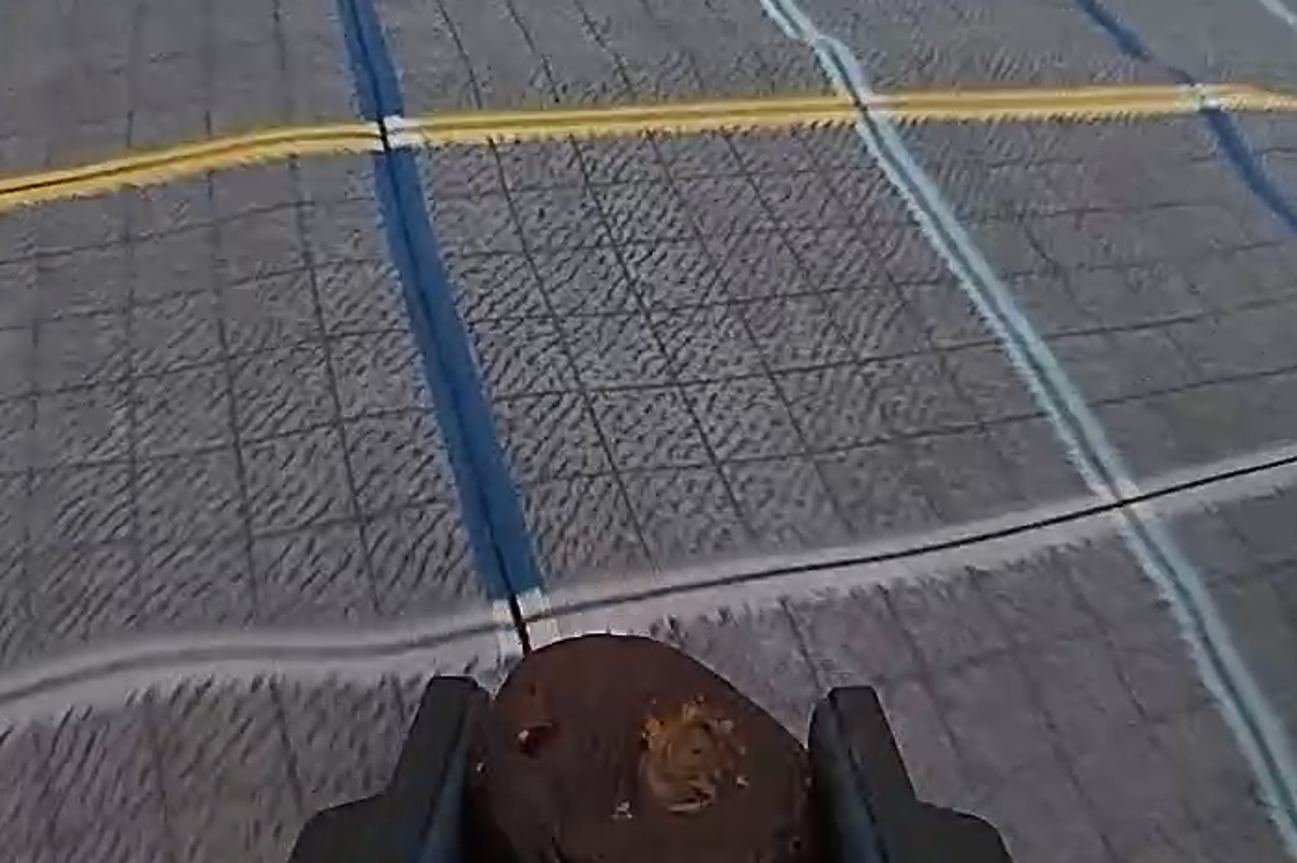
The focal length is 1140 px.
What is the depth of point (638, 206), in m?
0.211
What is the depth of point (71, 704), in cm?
13.3
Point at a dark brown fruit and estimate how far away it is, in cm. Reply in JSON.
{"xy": [642, 837], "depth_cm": 9.2}
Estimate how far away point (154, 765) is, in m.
0.130
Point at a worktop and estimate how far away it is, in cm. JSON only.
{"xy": [642, 310], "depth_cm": 19.3}
